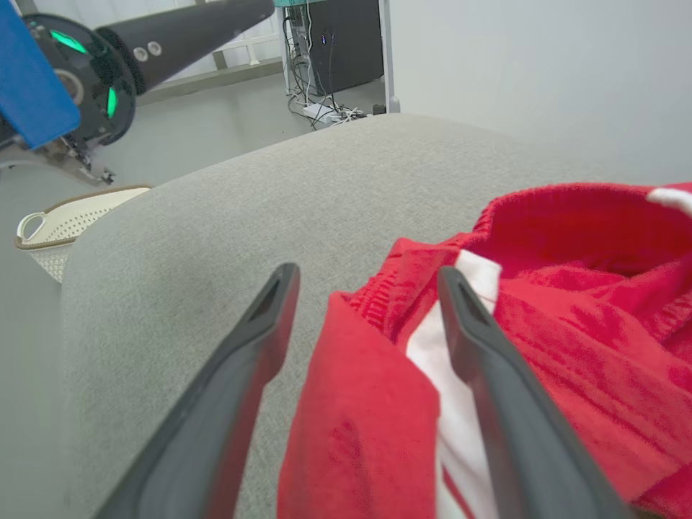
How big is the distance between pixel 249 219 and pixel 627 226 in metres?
0.237

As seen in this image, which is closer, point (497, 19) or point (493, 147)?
point (493, 147)

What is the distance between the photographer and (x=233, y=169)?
351mm

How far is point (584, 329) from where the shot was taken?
0.110 m

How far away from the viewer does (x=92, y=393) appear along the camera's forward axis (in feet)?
0.615

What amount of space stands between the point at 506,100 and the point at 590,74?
0.580 feet

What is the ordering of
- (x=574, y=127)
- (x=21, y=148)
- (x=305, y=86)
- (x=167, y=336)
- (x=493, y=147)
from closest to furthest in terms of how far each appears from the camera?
(x=21, y=148) < (x=167, y=336) < (x=493, y=147) < (x=574, y=127) < (x=305, y=86)

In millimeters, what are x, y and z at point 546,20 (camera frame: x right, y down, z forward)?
(346, -414, 567)

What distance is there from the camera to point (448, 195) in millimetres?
268

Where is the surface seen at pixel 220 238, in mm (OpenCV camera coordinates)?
(-90, -16, 262)

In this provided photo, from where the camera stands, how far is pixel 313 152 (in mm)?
362

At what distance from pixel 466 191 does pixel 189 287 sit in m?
0.211

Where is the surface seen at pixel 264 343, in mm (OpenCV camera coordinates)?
(-18, 18, 79)

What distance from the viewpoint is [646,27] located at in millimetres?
449

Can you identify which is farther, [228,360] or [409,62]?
[409,62]

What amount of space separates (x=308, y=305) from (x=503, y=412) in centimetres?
14.5

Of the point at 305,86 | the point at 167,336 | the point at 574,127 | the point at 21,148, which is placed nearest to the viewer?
the point at 21,148

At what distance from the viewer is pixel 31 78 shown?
10.5 centimetres

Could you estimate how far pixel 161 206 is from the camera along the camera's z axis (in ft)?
1.027

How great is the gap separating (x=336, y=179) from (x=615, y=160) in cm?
53.6

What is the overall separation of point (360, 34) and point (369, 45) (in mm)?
87

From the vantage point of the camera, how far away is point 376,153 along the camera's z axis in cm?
34.6

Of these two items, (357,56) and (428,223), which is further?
(357,56)
